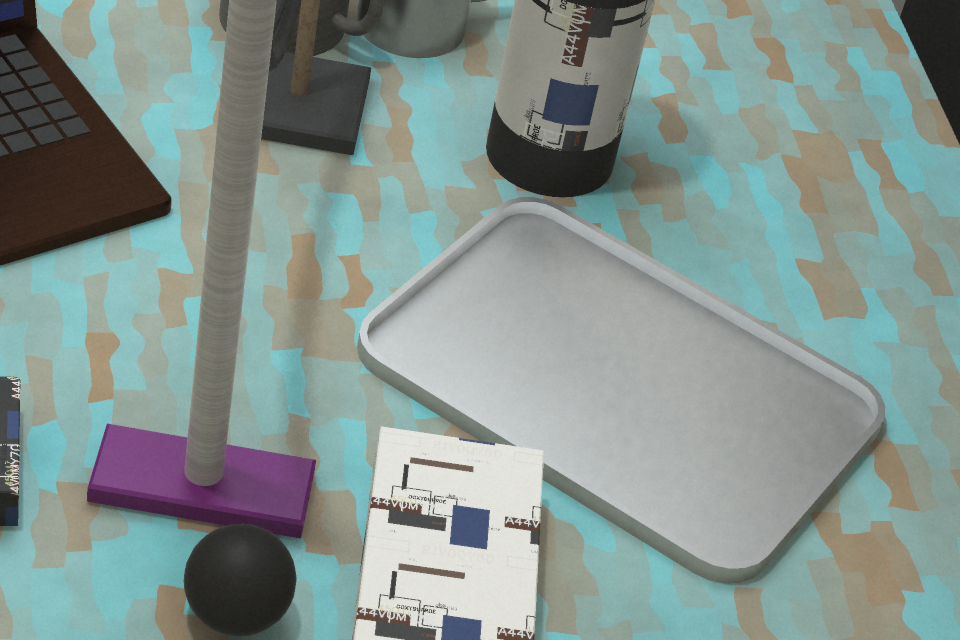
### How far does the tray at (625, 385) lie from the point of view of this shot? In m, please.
1.43 meters

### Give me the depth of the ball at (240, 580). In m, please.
1.21 meters

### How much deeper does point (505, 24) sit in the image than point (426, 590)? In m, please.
0.45 meters

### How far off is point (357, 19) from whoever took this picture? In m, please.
1.65 meters

